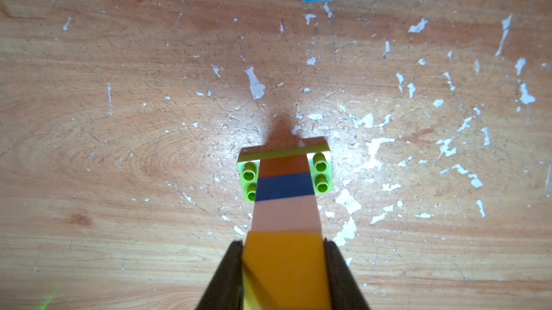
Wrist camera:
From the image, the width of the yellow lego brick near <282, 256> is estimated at 2.6 centimeters.
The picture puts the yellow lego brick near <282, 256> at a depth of 7.6 centimeters.
